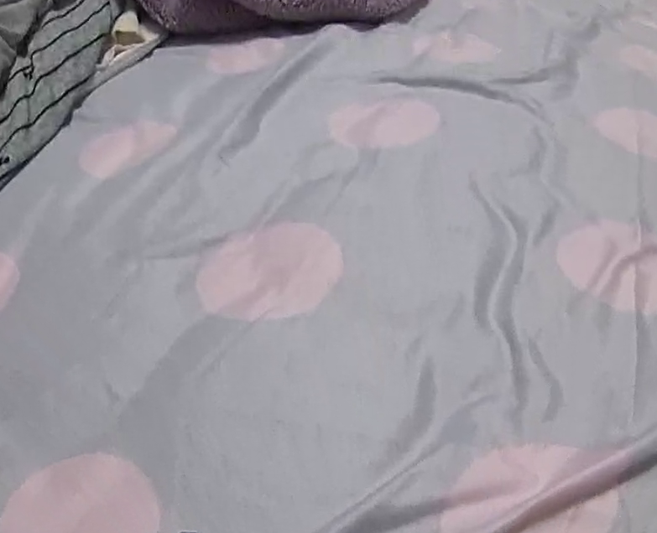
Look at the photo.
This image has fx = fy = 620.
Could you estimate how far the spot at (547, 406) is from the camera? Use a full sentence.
From where the picture was taken, the spot at (547, 406) is about 9.3 in away.

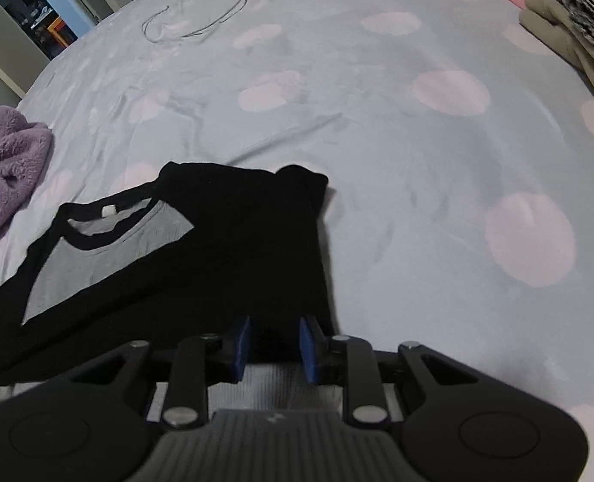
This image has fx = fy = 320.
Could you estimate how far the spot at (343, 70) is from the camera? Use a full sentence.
From where the picture was taken, the spot at (343, 70) is about 11.9 in away.

